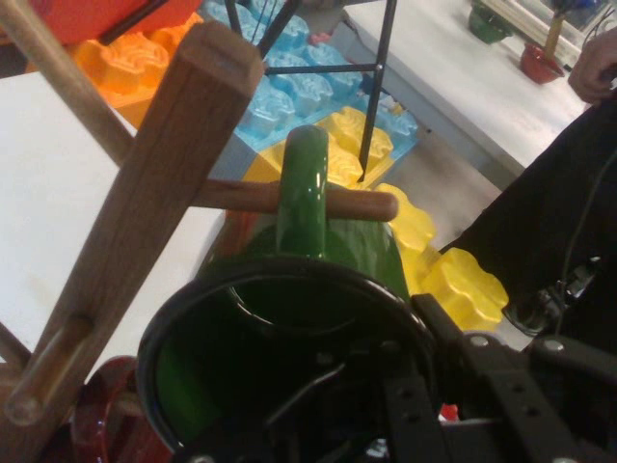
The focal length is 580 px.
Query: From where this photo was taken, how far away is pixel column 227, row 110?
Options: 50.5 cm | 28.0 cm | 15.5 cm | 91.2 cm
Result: 15.5 cm
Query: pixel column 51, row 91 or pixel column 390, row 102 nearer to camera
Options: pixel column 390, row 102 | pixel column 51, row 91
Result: pixel column 51, row 91
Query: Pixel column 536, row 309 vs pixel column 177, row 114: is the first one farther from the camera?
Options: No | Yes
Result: Yes
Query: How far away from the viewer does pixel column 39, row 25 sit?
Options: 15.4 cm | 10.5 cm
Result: 15.4 cm
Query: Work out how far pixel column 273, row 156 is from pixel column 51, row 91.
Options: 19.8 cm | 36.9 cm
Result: 36.9 cm
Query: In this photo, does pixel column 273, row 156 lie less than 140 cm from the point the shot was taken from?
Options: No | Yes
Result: Yes
